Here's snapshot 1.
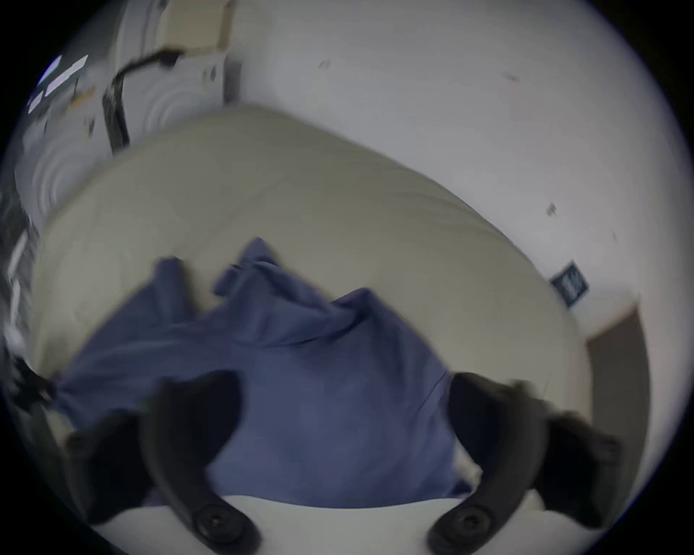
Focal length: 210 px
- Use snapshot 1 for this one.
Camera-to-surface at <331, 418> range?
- The surface at <331, 418> has a depth from the camera of 17.7 cm.
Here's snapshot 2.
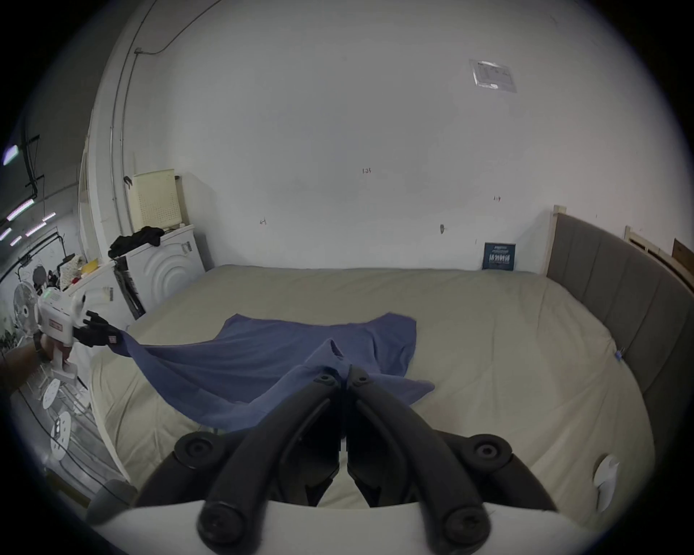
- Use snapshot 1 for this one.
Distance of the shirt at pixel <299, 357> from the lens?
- From where the picture was taken, the shirt at pixel <299, 357> is about 20.6 cm away.
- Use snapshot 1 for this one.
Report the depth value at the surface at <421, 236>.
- The depth of the surface at <421, 236> is 37.5 cm.
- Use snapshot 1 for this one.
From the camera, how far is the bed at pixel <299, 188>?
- The camera sees the bed at pixel <299, 188> at a depth of 36.9 cm.
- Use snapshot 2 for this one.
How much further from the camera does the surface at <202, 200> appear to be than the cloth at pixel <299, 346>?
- The offset in depth of the surface at <202, 200> relative to the cloth at pixel <299, 346> is 69.8 cm.
